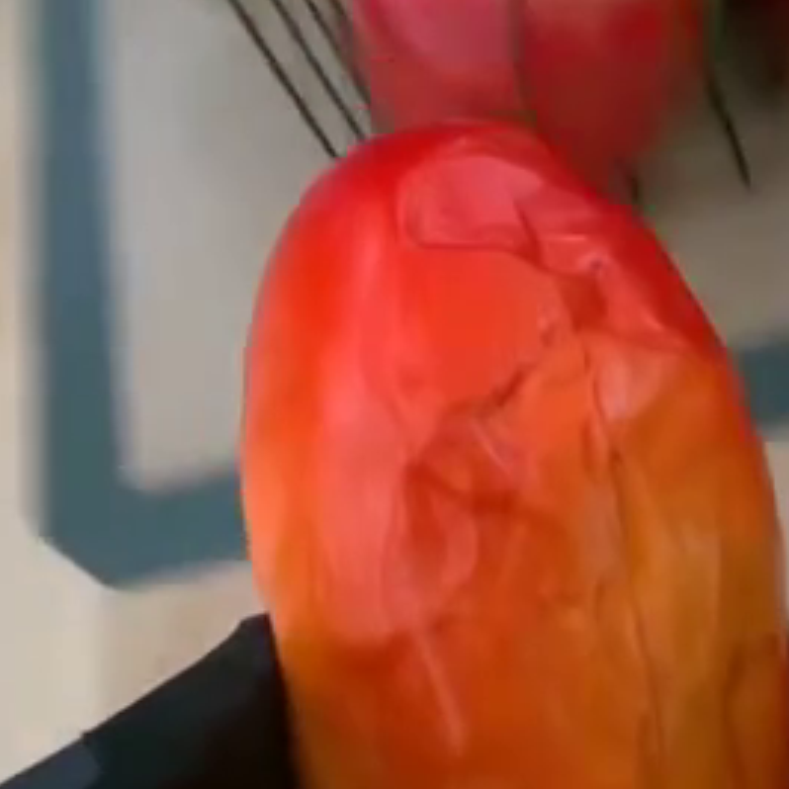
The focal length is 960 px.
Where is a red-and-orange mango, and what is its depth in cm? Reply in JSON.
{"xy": [517, 532], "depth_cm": 8.5}
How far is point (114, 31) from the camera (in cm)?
31.3
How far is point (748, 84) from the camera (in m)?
0.254
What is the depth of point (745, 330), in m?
0.236
